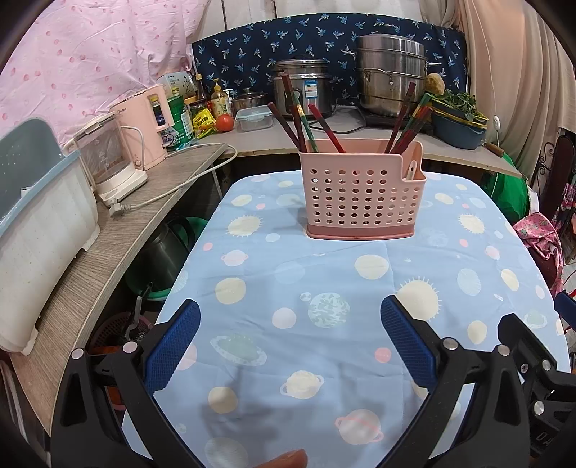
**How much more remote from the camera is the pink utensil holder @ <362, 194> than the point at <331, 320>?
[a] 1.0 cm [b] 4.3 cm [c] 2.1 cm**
b

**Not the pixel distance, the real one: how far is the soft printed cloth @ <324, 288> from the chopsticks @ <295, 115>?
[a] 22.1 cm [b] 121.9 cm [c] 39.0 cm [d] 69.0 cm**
a

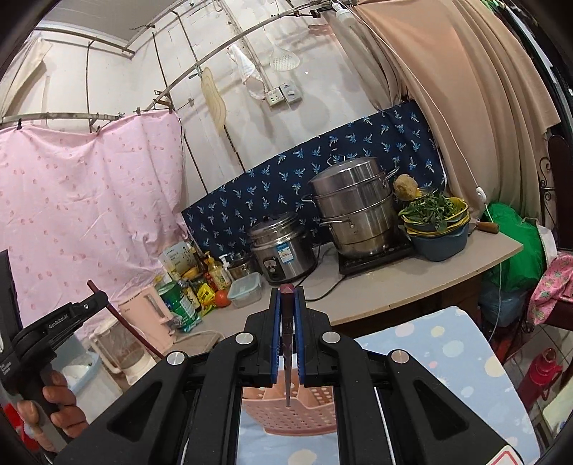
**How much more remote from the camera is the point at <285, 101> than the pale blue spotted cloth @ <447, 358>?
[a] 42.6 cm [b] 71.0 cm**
b

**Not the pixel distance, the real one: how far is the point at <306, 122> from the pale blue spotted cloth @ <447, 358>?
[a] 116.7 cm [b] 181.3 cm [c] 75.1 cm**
a

